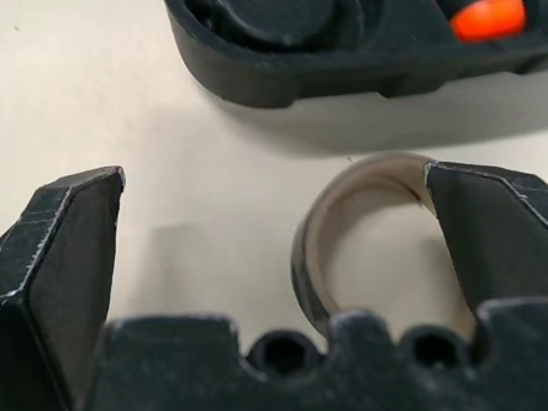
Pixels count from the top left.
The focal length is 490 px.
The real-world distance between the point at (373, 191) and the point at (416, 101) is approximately 0.034 metres.
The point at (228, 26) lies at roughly 0.127 metres from the camera.
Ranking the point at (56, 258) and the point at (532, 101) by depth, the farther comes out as the point at (532, 101).
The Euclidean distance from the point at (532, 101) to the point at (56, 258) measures 0.142 metres.
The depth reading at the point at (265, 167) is 0.129 metres.
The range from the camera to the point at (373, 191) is 0.129 metres.
